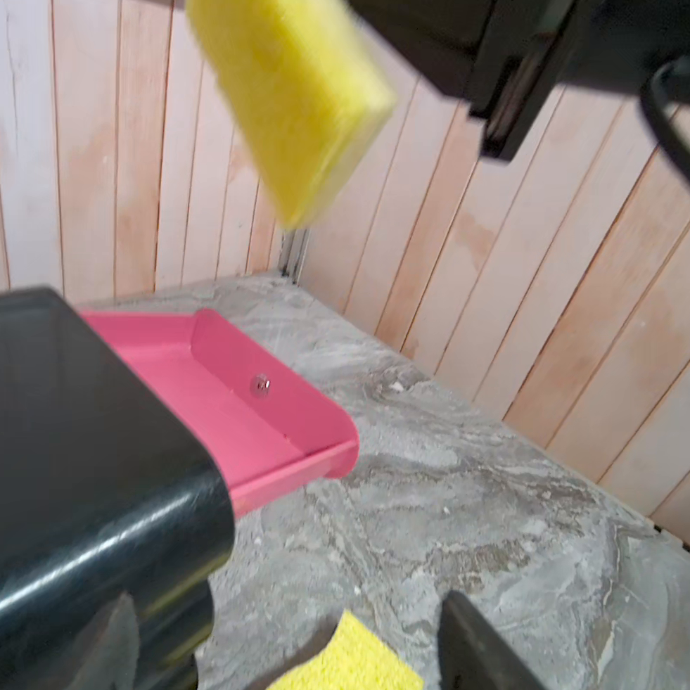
How far ahead of the fingertips is the yellow sponge at pixel column 278, row 61, measured along the gripper's pointing direction in m? Just the number.
0.132
What is the vertical displacement of the yellow sponge at pixel column 278, row 61 from the gripper axis in the gripper frame in m?
up 0.097
Work out how far left or right the yellow sponge at pixel column 278, row 61 is from the claw. Measure in m.
left 0.002
